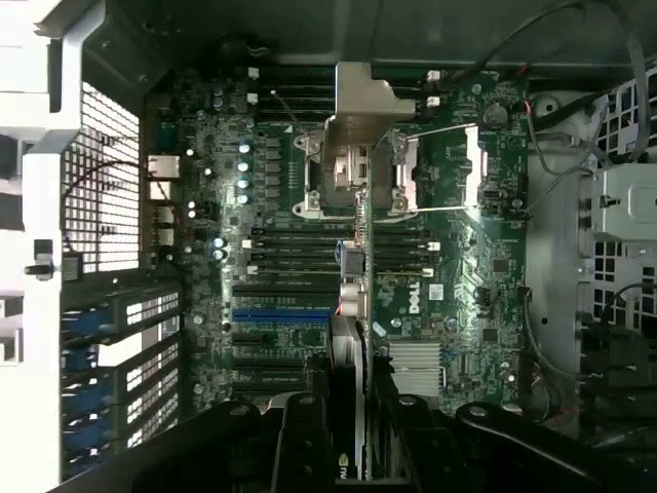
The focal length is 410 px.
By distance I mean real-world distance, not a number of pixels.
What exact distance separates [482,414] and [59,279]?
18.9 cm

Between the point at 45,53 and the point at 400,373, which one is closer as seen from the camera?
the point at 45,53

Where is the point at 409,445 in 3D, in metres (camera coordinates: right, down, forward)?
(0.017, 0.041, 0.085)

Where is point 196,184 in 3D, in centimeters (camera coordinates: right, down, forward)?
(-10.8, -5.6, 33.4)

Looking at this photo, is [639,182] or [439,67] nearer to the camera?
[639,182]

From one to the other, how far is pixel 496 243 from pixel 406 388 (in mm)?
141

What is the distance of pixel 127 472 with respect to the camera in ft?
0.246

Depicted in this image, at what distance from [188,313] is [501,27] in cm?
31.9

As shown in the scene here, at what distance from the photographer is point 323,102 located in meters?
0.333

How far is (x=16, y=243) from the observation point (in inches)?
13.82

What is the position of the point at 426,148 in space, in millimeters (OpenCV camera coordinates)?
(82, -85, 334)

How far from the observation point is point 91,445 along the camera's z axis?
0.219m

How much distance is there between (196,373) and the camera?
0.337 metres

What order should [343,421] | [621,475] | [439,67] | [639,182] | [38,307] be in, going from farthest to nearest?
[439,67]
[639,182]
[38,307]
[343,421]
[621,475]

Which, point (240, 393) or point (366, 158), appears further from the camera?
point (240, 393)

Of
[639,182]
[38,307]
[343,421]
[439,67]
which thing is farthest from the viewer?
[439,67]

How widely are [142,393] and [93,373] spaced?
1.66 inches

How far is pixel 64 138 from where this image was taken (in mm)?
196

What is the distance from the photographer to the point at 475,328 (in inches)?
13.17

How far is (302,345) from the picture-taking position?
336mm

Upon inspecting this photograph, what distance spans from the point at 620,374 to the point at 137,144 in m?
0.371

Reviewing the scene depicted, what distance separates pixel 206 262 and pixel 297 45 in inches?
7.34

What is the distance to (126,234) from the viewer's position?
282mm
